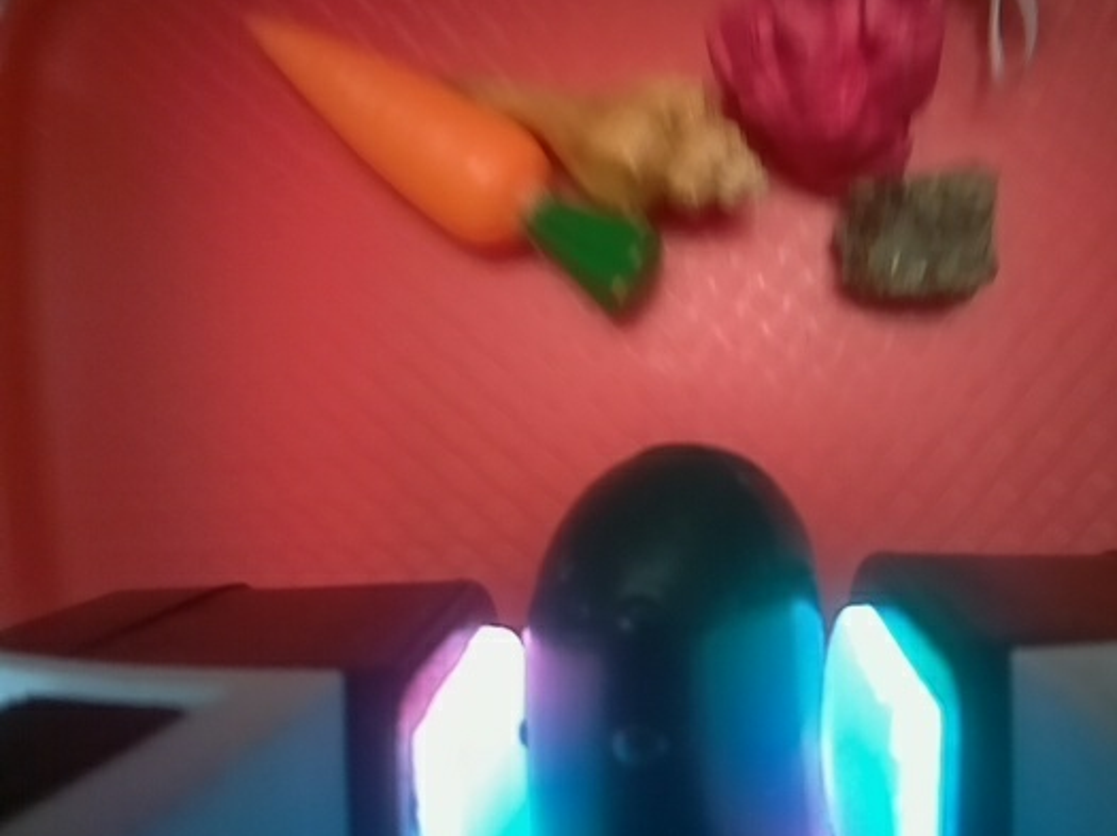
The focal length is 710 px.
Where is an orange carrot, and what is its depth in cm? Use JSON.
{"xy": [460, 160], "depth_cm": 16.1}
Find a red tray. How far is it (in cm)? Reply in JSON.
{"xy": [267, 383], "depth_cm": 18.3}
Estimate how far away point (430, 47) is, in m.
0.181
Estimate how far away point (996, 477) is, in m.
0.166
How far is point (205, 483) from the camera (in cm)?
18.5
